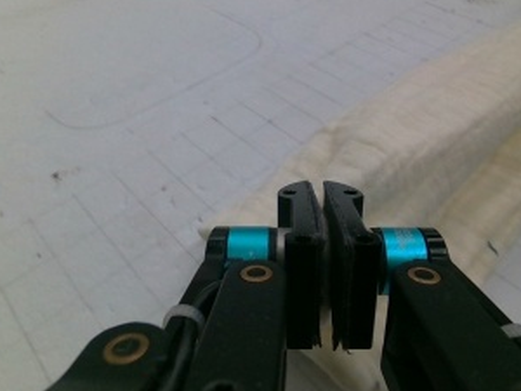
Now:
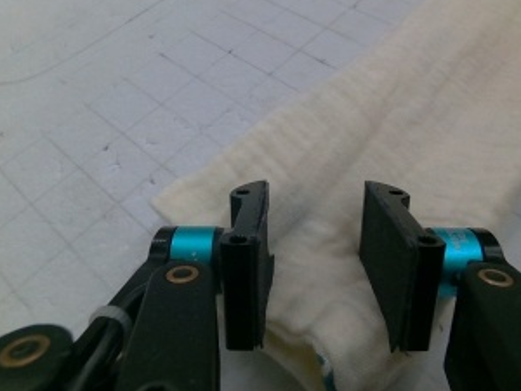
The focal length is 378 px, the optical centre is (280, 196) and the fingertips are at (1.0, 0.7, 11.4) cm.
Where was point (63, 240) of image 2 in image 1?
[124, 259]
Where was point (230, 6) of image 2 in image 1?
[272, 85]
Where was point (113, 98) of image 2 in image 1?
[172, 149]
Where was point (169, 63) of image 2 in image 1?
[219, 125]
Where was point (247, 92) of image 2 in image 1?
[282, 156]
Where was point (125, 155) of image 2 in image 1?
[179, 196]
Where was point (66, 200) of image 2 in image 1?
[129, 227]
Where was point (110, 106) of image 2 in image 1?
[169, 155]
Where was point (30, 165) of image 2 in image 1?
[100, 196]
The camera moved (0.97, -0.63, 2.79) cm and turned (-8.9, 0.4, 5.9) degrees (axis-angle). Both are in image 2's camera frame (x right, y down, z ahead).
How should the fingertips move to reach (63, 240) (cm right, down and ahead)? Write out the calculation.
In image 1: (124, 259)
Lens distortion: small
Without the rotation = (124, 259) rotated by (8.9, -0.4, -5.9) degrees = (128, 215)
Shift in x = 128 - 63 = 65 px
Pixels from centre = 128 - 280 = -152 px
Depth = (focal length · move right - pixels from centre · move ahead) / shift = (378 · 0.97 - (-152) · 2.79) / 65 = (366.66 - (-424.08)) / 65 = 790.74 / 65 = 12.2 cm
Right of the camera = (x - centre x) · depth / focal length = (63 - 280) · 12.2 / 378 = -7.0 cm
Down from the camera = (y - centre y) · depth / focal length = (240 - 196) · 12.2 / 378 = 1.4 cm
Offset = (right, down, depth) - fingertips = (-7.0, 1.4, 12.2) - (1.0, 0.7, 11.4) = (-8.0, 0.7, 0.8) cm
Between the fingers? no
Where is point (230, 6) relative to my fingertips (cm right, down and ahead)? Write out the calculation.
In image 1: (272, 85)
Lens distortion: small
Without the rotation = (272, 85) rotated by (8.9, -0.4, -5.9) degrees = (254, 19)
Shift in x = 254 - 230 = 24 px
Pixels from centre = 254 - 280 = -26 px
Depth = (focal length · move right - pixels from centre · move ahead) / shift = (378 · 0.97 - (-26) · 2.79) / 24 = (366.66 - (-72.54)) / 24 = 439.2 / 24 = 18.3 cm
Right of the camera = (x - centre x) · depth / focal length = (230 - 280) · 18.3 / 378 = -2.4 cm
Down from the camera = (y - centre y) · depth / focal length = (6 - 196) · 18.3 / 378 = -9.2 cm
Offset = (right, down, depth) - fingertips = (-2.4, -9.2, 18.3) - (1.0, 0.7, 11.4) = (-3.4, -9.9, 6.9) cm
Between the fingers? no
